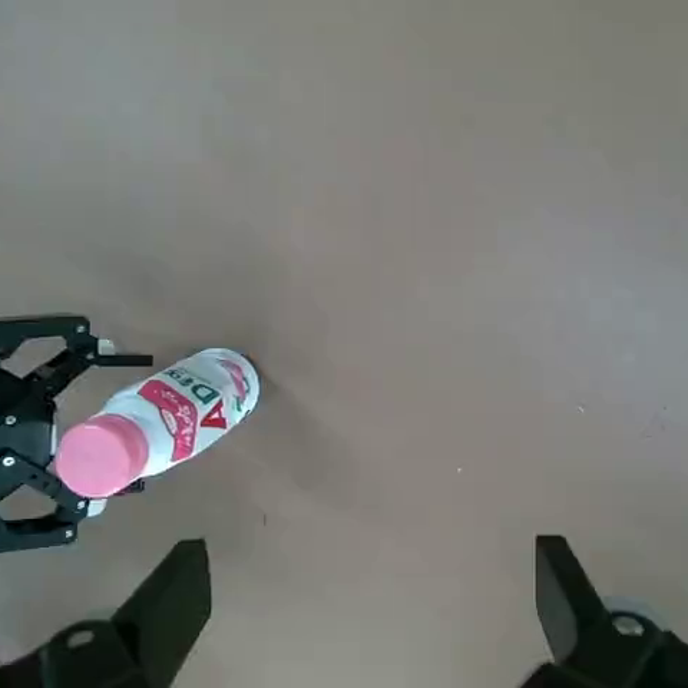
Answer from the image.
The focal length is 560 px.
**Question:** fingertips to the bottle under 0.1m?
(A) Yes
(B) No
**Answer:** (B)

